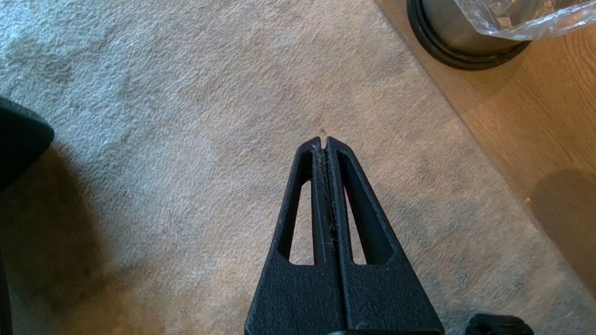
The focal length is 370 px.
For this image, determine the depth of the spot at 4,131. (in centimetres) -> 48.2 cm.
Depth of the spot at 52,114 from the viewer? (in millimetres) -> I'd estimate 628 mm.
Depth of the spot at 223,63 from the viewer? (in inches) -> 25.1 in, roughly.
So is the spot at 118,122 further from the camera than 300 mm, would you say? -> yes
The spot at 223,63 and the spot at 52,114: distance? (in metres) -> Somewhere around 0.307 m.
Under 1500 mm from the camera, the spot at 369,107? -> yes
